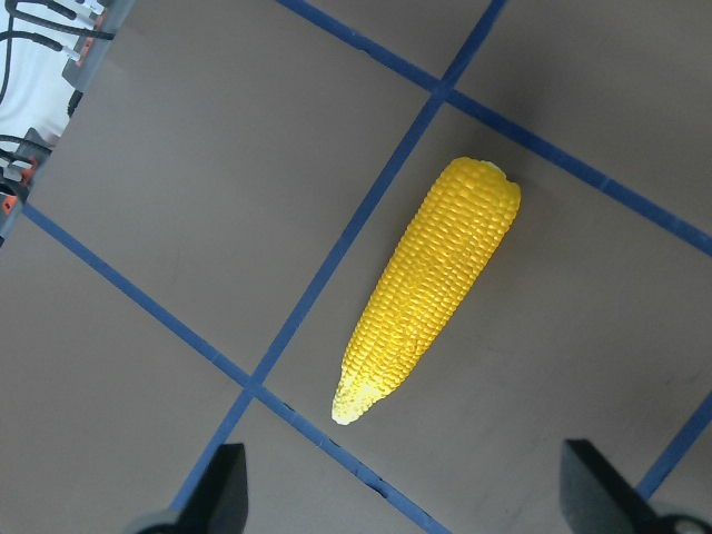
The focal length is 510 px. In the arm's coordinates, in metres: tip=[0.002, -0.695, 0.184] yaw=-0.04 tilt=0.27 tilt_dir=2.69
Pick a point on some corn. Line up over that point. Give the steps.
Corn: pixel (458, 227)
Where the gripper would land: (446, 357)
Offset right in the picture ≈ 0.012 m
Offset up in the picture ≈ 0.081 m
Picture right, in the arm's axes = (cos(yaw), sin(yaw)) = (cos(-0.04), sin(-0.04)) = (0.999, -0.040)
Picture up, in the arm's axes = (-sin(yaw), cos(yaw)) = (0.040, 0.999)
Move = offset right × picture right + offset up × picture up = 0.012 × (0.999, -0.040) + 0.081 × (0.040, 0.999) = (0.015, 0.080) m
New position = tip + move = (0.002, -0.695) + (0.015, 0.080) = (0.017, -0.615) m
Distance to move = √(0.015² + 0.080²) = 0.081 m
Already lined up (within 0.02 m)? 0.081 ≥ 0.02, so no
